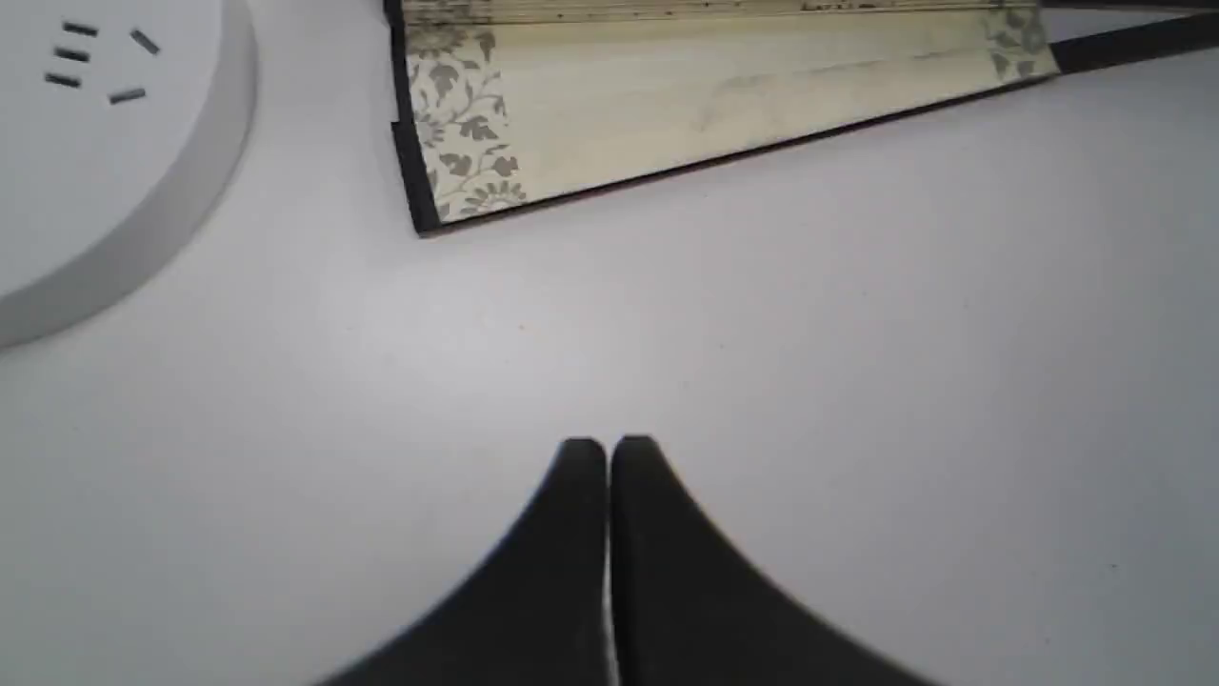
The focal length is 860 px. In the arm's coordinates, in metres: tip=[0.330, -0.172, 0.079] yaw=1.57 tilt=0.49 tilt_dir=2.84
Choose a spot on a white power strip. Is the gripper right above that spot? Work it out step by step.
White power strip: pixel (129, 72)
Going straight down, the gripper lands at: (539, 452)
Offset right in the picture ≈ -0.096 m
Offset up in the picture ≈ 0.087 m
Picture right, in the arm's axes = (cos(yaw), sin(yaw)) = (cos(1.57), sin(1.57)) = (0.001, 1.000)
Picture up, in the arm's axes = (-sin(yaw), cos(yaw)) = (-1.000, 0.001)
Move = offset right × picture right + offset up × picture up = -0.096 × (0.001, 1.000) + 0.087 × (-1.000, 0.001) = (-0.087, -0.096) m
Target = tip + move = (0.330, -0.172) + (-0.087, -0.096) = (0.243, -0.268) m
Distance to move = √((-0.087)² + (-0.096)²) = 0.130 m
Lined up (within 0.02 m)? 0.130 ≥ 0.02, so no
